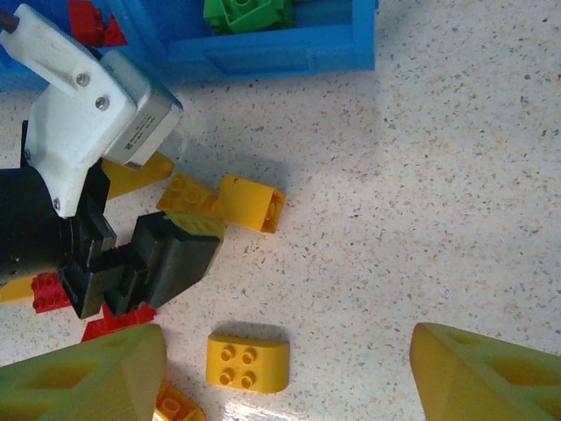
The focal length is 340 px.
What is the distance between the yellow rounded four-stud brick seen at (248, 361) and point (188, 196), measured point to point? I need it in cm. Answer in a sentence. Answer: Taking depth into account, the yellow rounded four-stud brick seen at (248, 361) and point (188, 196) are 12.3 cm apart.
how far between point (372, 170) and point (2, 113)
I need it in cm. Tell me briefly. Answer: Straight-line distance, point (372, 170) to point (2, 113): 38.5 cm.
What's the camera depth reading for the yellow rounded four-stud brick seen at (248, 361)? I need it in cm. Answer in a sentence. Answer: The camera depth at the yellow rounded four-stud brick seen at (248, 361) is 23.7 cm.
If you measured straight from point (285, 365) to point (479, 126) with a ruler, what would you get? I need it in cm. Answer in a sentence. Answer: The straight-line distance between point (285, 365) and point (479, 126) is 21.3 cm.
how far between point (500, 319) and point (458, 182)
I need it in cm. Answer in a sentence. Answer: A string stretched from point (500, 319) to point (458, 182) would measure 9.1 cm.
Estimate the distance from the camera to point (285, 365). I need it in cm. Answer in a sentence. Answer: The distance from the camera to point (285, 365) is 24.3 cm.
